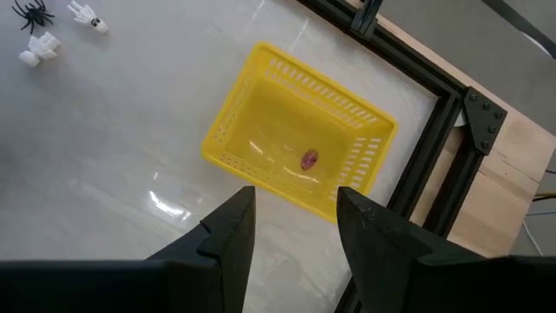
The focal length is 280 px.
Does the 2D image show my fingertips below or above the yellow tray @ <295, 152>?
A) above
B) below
B
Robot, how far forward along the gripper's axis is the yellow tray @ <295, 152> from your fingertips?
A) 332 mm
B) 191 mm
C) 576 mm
B
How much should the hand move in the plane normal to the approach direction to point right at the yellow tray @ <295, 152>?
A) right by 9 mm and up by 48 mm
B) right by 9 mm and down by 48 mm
B
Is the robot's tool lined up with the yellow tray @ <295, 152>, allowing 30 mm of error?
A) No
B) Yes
A
